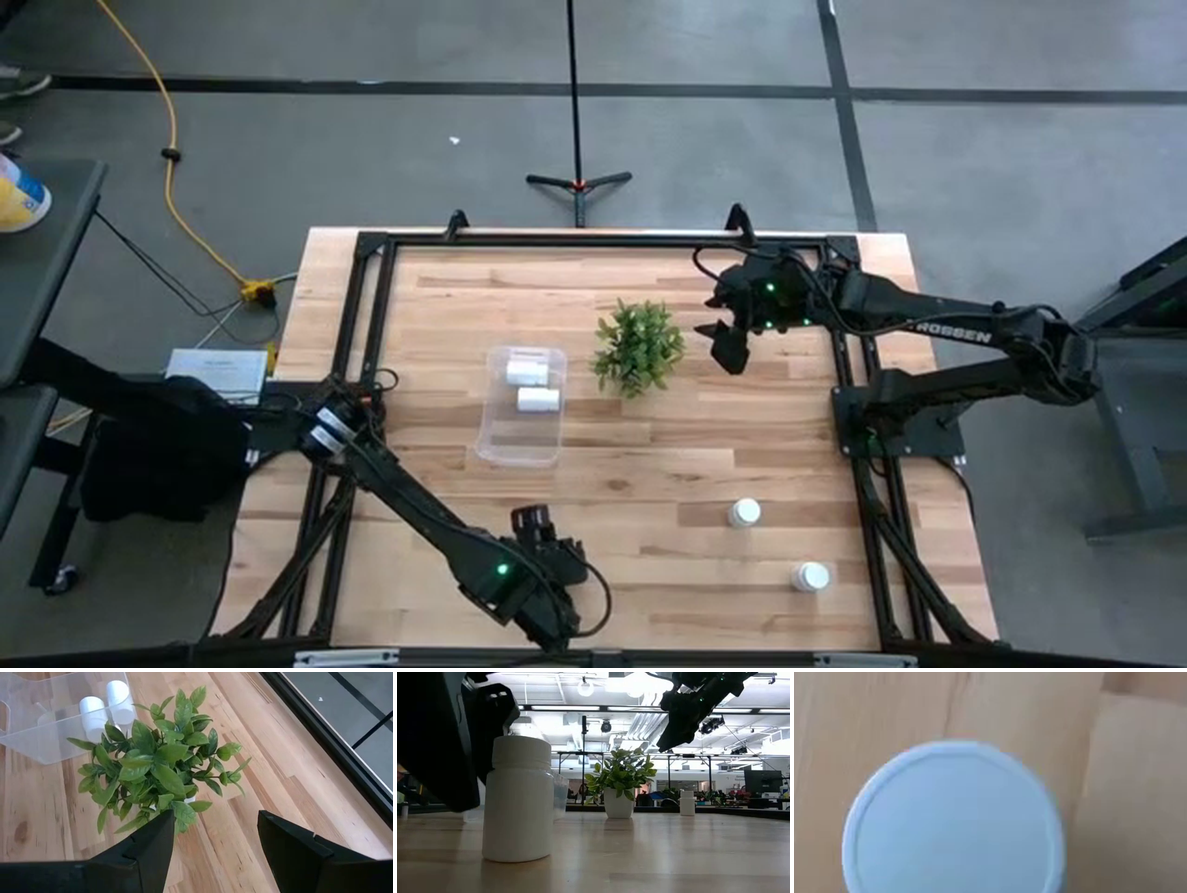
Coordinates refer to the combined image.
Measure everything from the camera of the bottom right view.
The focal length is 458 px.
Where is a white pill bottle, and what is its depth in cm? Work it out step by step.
Position in the image: (954, 851)
Edges: (842, 852), (1065, 852)
Apparent span = 1065 − 842 = 223 px
Physical span ≈ 3.9 cm
Depth = focal length × physical span ÷ apparent span = 458 × 3.9 ÷ 223 = 8.0 cm
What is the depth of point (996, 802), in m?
0.080
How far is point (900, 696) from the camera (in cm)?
14.5
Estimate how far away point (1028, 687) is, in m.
0.141
